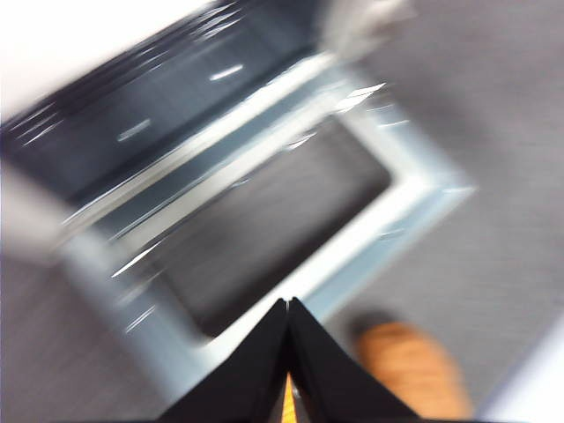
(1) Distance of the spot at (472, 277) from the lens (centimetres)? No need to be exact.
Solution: 38 cm
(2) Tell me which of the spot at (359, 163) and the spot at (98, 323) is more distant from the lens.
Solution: The spot at (359, 163)
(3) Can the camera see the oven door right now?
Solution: Yes
